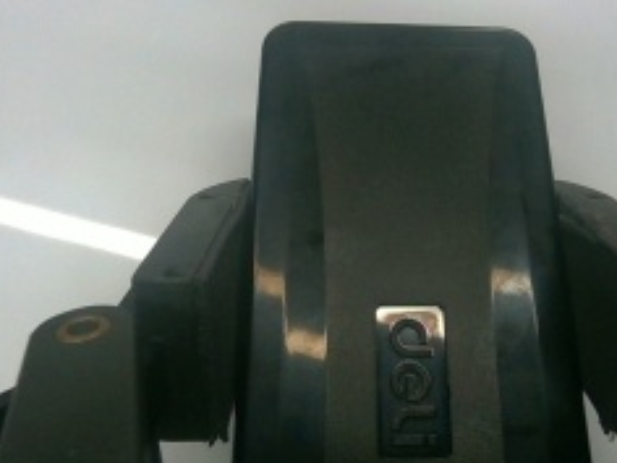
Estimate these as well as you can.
### Work out how far the black eraser near (396, 241) is from the camera's viewpoint.
84 mm

### Work out how far the little silver badge near (416, 380) is from the camera's viewpoint.
76 mm

### Work out how far the spot at pixel (213, 14) is from the camera's viewpoint.
145 mm

### Work out how far the spot at pixel (145, 111) is from the camera's viewpoint.
136 mm

### Work out how far the spot at pixel (602, 438) is from the camera's viewpoint.
94 mm

